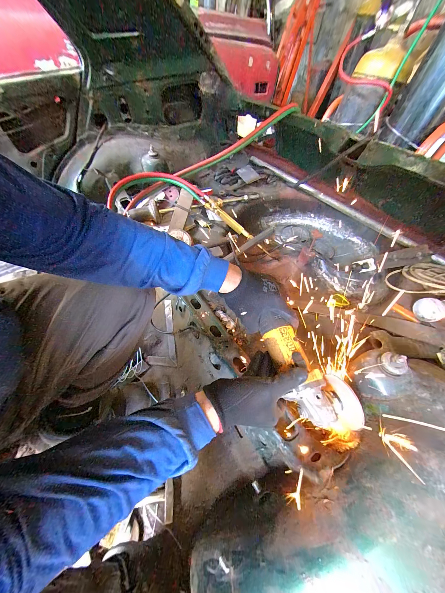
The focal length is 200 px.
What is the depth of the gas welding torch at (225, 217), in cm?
74.6
